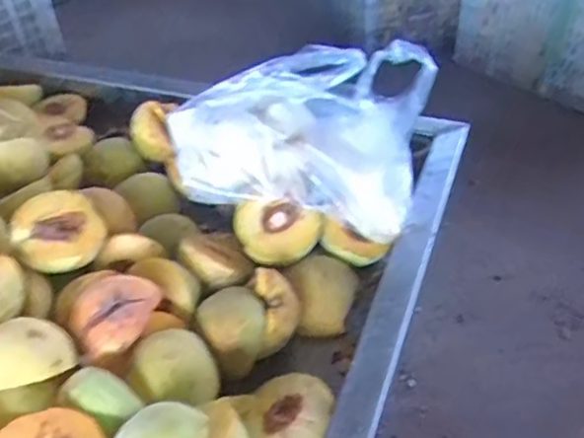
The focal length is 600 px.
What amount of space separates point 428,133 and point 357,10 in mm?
960

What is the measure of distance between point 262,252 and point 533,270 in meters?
0.539

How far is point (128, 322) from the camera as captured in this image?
39.6cm

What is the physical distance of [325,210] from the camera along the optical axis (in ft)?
1.562

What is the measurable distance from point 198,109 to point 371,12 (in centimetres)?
97.3

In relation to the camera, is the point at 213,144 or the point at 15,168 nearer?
the point at 213,144

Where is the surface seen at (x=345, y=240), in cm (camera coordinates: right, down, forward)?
(4.2, 1.7, 47.6)

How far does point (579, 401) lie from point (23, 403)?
2.352 feet

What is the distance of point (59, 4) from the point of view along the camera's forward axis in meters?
2.200

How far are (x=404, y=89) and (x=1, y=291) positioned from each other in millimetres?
342

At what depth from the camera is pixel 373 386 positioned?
36.5 cm

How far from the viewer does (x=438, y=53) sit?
142.0cm

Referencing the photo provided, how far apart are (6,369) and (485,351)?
660 millimetres

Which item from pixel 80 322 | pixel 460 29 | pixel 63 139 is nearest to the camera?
pixel 80 322

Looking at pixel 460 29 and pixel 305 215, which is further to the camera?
pixel 460 29

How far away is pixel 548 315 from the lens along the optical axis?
0.874 meters

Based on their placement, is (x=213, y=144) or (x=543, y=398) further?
(x=543, y=398)

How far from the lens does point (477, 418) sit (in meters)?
0.812

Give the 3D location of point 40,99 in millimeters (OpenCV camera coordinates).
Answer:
(-292, -139, 702)

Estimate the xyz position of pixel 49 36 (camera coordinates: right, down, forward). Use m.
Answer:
(-0.662, -0.498, 1.651)

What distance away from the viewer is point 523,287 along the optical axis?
870 mm

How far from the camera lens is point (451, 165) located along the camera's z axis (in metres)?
0.506

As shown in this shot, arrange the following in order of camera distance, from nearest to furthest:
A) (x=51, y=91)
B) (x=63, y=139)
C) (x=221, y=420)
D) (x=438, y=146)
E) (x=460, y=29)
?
(x=221, y=420)
(x=438, y=146)
(x=63, y=139)
(x=51, y=91)
(x=460, y=29)
